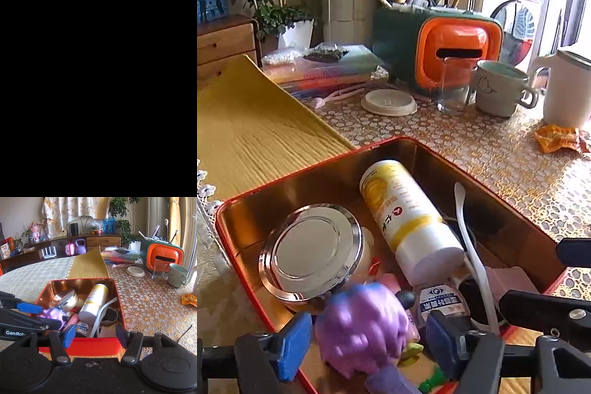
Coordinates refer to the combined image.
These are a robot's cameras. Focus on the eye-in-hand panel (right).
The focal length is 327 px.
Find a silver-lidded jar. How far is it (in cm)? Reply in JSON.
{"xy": [310, 249], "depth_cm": 21.2}
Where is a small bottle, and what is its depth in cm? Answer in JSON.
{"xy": [440, 300], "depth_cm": 20.8}
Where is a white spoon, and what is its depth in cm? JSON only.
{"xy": [471, 251], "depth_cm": 21.0}
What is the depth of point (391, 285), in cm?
21.6
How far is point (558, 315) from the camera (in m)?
0.119
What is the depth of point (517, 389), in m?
0.187
